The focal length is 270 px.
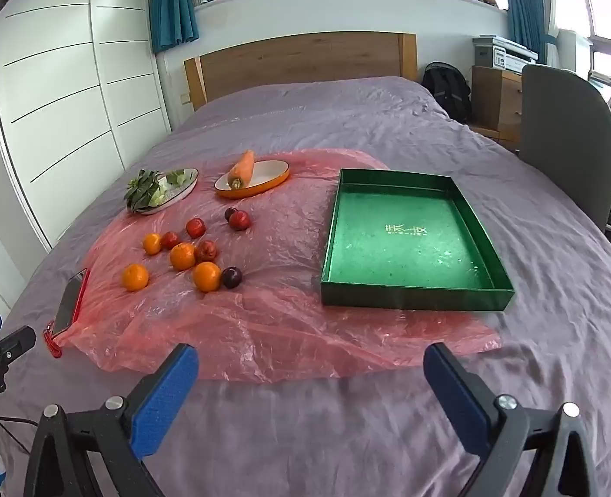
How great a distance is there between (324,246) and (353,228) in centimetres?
6.2

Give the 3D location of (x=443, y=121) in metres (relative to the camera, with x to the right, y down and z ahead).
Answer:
(0.592, -0.563, 0.958)

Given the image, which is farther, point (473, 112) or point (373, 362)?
point (473, 112)

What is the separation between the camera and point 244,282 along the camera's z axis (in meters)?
0.325

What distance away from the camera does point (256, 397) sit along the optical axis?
21.2 cm

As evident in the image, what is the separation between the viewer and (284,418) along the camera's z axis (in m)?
0.193

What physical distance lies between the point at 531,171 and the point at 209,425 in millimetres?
851

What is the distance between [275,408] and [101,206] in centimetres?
79.7

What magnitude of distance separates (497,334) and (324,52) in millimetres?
1772

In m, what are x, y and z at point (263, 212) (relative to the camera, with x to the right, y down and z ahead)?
(-0.070, -0.061, 0.440)

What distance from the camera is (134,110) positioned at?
1.293m

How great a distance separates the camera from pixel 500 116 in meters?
1.171

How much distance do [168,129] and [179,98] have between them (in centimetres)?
25.5

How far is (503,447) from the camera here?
3.9 centimetres

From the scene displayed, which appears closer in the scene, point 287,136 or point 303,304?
point 303,304

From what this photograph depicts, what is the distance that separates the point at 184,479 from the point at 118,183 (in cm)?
94.2

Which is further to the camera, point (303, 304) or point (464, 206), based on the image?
point (464, 206)

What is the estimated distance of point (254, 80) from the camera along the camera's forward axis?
1505mm

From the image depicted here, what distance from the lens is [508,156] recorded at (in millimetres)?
590

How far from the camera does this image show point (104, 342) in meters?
0.256

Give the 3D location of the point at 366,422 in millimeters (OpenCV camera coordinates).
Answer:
(50, 141, 181)

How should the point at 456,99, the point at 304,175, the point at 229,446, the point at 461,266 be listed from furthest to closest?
the point at 456,99, the point at 304,175, the point at 461,266, the point at 229,446

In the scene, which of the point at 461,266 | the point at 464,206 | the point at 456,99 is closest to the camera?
the point at 461,266
